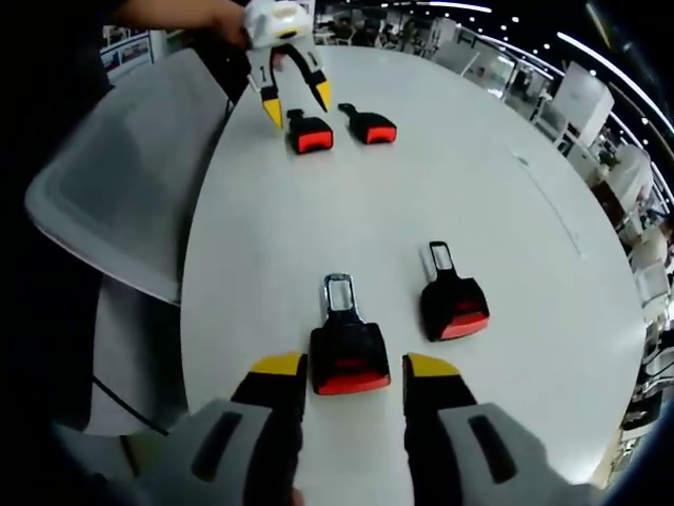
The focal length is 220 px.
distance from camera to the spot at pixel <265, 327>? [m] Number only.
0.155
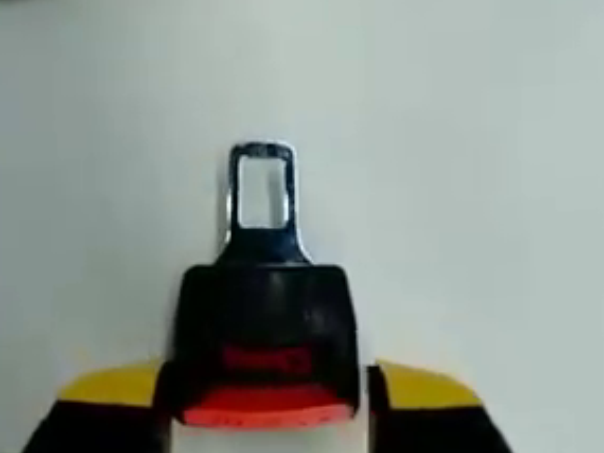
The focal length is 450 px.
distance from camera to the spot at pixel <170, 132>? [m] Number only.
0.155
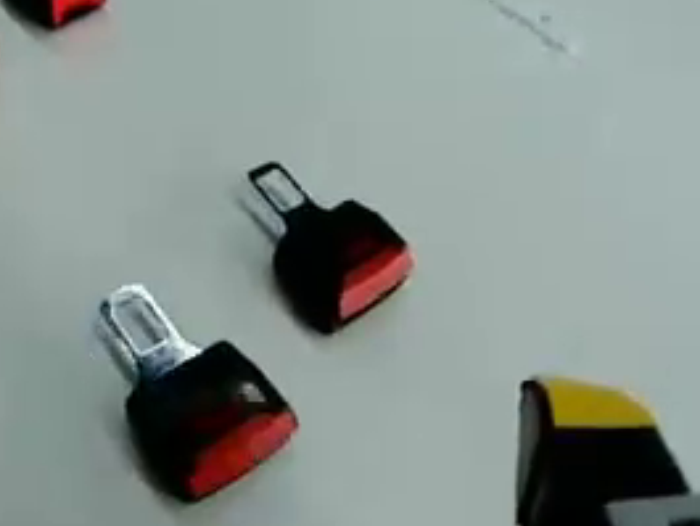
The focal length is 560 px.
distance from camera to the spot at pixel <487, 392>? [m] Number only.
0.252
